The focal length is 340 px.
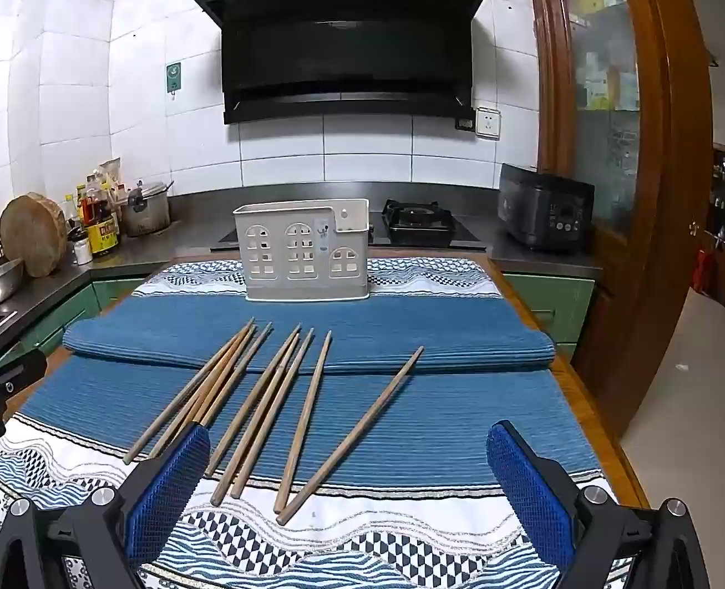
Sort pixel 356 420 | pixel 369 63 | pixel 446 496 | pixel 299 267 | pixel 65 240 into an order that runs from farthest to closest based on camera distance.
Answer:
pixel 369 63
pixel 65 240
pixel 299 267
pixel 356 420
pixel 446 496

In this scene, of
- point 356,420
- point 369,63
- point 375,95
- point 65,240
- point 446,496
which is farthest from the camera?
point 375,95

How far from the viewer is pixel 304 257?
484mm

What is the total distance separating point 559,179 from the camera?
774mm

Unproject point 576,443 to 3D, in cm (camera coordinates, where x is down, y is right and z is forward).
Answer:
(13.4, 20.6, 25.4)

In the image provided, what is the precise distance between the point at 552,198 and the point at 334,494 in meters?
0.89

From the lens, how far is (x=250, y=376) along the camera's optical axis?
14.06 inches

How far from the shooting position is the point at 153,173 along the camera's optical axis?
120.8 centimetres

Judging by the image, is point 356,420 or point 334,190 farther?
point 334,190

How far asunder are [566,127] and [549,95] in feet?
0.50

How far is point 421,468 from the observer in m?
0.25

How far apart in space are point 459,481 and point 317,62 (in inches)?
48.55

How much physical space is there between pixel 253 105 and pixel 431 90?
2.096 ft

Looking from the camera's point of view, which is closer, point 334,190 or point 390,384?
point 390,384

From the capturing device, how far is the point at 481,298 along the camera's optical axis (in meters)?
0.52

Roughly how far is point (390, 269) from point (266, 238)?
0.24m

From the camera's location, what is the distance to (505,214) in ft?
3.20

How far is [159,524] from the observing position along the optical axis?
6.0 centimetres

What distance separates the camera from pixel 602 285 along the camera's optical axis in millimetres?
845

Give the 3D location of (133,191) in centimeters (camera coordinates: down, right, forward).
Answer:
(-39.4, -80.9, 99.0)

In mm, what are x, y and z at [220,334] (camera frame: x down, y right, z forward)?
(51, -188, 423)

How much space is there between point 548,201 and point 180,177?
1345 mm

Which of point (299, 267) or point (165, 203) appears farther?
point (165, 203)
